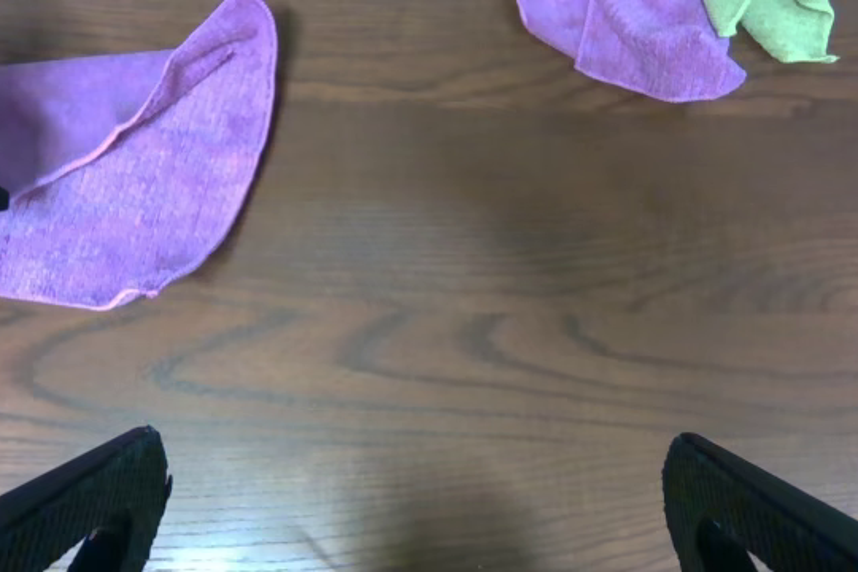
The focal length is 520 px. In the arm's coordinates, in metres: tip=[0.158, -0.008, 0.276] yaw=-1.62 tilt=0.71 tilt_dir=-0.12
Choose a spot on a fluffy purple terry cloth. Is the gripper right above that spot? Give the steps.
Fluffy purple terry cloth: pixel (119, 137)
Where the gripper would land: (389, 442)
Gap right in the image ≈ -0.220 m
Gap up in the image ≈ 0.233 m
Image right, in the arm's axes = (cos(yaw), sin(yaw)) = (cos(-1.62), sin(-1.62)) = (-0.049, -0.999)
Image up, in the arm's axes = (-sin(yaw), cos(yaw)) = (0.999, -0.049)
Move = gap right × image right + gap up × image up = -0.220 × (-0.049, -0.999) + 0.233 × (0.999, -0.049) = (0.244, 0.208) m
New position = tip + move = (0.158, -0.008) + (0.244, 0.208) = (0.402, 0.200) m
Length of the move = √(0.244² + 0.208²) = 0.321 m
Lined up (within 0.02 m)? 0.321 ≥ 0.02, so no
